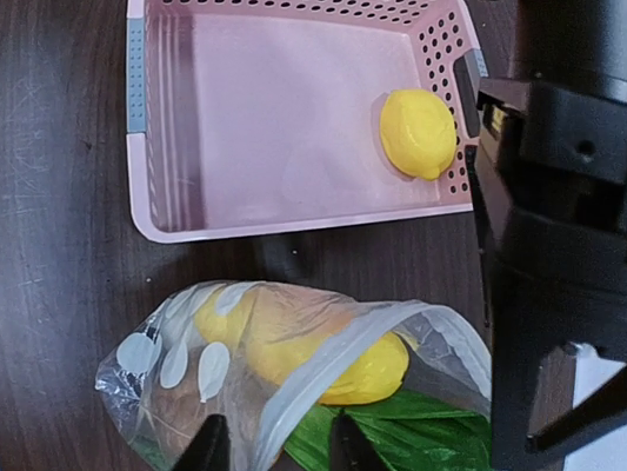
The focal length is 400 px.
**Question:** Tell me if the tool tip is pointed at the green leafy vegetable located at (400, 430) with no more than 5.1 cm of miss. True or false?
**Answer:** false

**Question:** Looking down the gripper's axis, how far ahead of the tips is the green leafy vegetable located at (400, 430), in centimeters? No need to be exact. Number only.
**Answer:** 6

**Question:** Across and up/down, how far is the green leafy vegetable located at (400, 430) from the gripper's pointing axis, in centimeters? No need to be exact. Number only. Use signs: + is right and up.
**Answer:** 6, -8

